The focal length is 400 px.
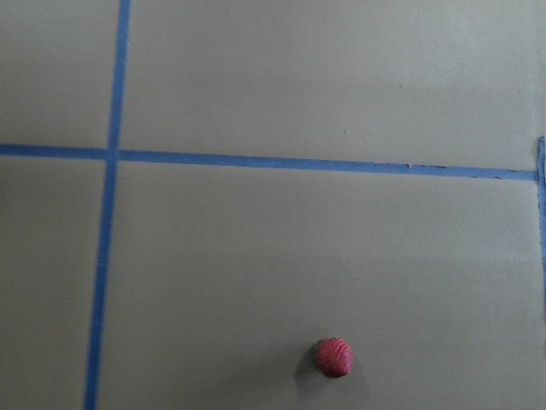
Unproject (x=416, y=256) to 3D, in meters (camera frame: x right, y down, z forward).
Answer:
(0.129, 0.044, 0.357)

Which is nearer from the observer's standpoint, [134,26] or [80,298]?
[80,298]

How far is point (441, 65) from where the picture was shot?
1.255ft

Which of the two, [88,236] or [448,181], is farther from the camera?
[448,181]

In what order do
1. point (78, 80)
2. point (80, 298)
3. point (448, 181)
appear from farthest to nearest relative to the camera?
point (448, 181) → point (78, 80) → point (80, 298)

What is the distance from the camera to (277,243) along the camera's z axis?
34.6 cm

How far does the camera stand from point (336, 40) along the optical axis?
0.375 m

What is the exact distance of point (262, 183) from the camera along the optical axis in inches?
13.84

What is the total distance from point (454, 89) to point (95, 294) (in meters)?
0.374

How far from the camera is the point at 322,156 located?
360mm

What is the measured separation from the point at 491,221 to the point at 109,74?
0.371 meters

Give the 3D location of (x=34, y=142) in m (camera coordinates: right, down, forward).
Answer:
(-0.203, -0.055, 0.336)

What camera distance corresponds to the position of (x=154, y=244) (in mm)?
336

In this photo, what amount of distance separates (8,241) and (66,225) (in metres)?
0.047

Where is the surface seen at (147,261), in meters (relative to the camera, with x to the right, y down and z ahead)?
(-0.106, 0.046, 0.334)

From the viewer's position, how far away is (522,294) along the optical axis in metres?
0.363

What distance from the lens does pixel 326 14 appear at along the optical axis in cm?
37.7

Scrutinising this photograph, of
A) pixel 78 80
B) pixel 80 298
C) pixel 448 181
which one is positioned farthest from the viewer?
pixel 448 181

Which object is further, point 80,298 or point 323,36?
point 323,36

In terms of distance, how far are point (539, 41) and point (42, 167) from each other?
19.14 inches

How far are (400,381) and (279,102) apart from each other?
267 mm

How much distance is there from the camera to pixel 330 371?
1.016 feet

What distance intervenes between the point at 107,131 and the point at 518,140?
15.03 inches
